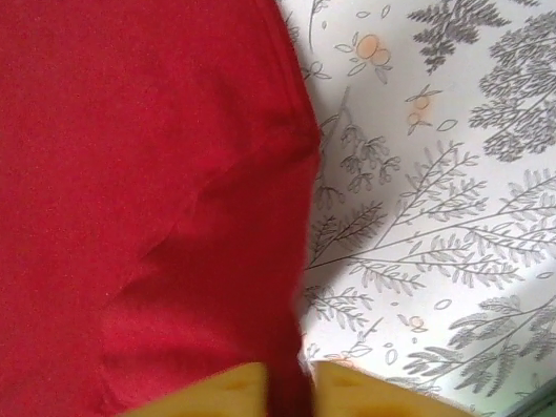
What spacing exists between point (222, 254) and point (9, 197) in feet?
0.607

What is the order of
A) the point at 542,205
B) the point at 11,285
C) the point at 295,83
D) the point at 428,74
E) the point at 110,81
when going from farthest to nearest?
the point at 11,285
the point at 110,81
the point at 295,83
the point at 428,74
the point at 542,205

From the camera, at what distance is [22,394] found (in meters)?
0.294

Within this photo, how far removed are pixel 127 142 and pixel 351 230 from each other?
15.0 cm

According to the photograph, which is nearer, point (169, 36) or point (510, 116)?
point (510, 116)

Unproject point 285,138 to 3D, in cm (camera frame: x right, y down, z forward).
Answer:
(0.4, -3.9, 22.7)

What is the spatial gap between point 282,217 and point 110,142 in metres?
0.131

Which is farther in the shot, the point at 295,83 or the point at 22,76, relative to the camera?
the point at 22,76

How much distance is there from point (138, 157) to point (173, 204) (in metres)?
0.040

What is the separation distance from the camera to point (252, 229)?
0.207 meters

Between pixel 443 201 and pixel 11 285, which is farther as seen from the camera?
pixel 11 285

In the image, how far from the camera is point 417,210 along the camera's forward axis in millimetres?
210

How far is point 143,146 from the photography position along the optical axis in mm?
258

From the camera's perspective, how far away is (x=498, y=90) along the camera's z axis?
19.4 cm

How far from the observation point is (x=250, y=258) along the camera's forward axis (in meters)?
0.197

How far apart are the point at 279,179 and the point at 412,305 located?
9.6 cm

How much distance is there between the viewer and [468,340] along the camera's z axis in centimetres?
19.8

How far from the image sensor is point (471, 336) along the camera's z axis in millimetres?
197

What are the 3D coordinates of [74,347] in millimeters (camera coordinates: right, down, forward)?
(-139, 95, 277)

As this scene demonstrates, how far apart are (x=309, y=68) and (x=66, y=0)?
163 mm

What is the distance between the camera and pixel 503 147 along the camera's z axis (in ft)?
0.632

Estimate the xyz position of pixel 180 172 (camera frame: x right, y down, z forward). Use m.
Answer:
(-0.059, -0.021, 0.249)

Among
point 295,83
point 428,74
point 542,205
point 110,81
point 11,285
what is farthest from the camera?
point 11,285
